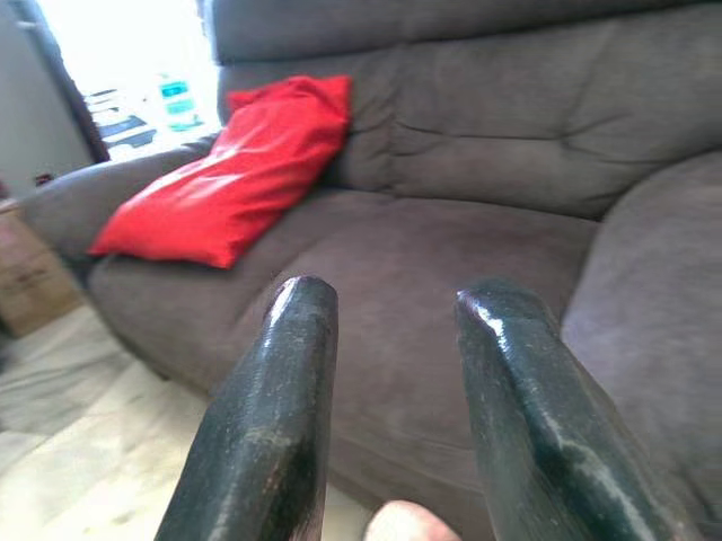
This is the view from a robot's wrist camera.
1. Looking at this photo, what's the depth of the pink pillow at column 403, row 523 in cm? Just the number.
49.6
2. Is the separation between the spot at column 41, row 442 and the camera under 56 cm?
No.
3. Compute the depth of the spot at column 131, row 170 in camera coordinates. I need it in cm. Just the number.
108.2
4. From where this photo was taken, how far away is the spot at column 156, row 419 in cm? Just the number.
111.0
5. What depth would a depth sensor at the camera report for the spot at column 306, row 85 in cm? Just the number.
103.1
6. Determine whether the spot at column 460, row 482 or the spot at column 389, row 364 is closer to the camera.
spot at column 460, row 482
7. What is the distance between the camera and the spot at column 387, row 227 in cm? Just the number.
81.6
